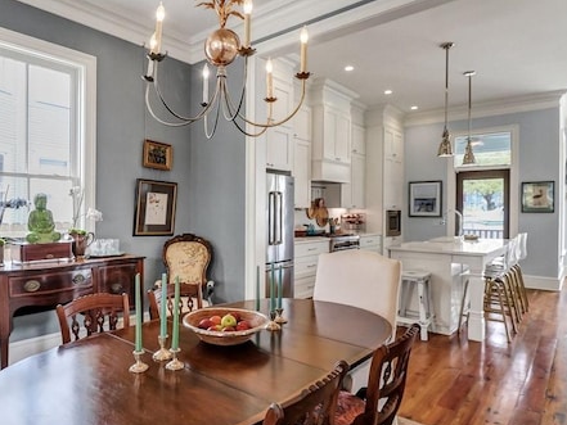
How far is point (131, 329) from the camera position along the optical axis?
1765 millimetres

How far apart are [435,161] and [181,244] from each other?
5552mm

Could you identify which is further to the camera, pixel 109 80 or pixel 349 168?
pixel 349 168

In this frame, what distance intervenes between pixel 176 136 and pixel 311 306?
255cm

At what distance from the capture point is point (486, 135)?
24.4ft

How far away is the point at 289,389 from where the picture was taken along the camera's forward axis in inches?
48.6

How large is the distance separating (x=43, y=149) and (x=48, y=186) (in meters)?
0.31

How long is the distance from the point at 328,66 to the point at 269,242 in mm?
2544

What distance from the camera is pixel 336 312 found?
7.12 ft

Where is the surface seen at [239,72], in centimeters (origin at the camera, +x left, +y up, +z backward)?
(44, 138, -381)

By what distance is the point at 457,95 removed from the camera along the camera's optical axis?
660cm

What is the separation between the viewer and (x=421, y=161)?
309 inches

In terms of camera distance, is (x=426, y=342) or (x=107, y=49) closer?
(x=107, y=49)

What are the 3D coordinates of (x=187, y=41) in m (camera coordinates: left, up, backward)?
(1.02, 1.79, -3.99)

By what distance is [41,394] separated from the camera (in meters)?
1.10

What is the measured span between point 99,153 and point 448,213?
6310 millimetres

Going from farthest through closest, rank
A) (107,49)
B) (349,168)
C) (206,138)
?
1. (349,168)
2. (206,138)
3. (107,49)

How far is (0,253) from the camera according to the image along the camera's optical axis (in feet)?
8.03

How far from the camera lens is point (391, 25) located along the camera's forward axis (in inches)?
158

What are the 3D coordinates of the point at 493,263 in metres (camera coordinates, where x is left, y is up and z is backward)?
(-2.44, -0.61, -4.97)

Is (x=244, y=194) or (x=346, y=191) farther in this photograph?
(x=346, y=191)

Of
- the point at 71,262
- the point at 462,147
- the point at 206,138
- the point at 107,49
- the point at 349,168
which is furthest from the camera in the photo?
the point at 462,147

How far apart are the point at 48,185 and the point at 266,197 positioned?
6.49 ft
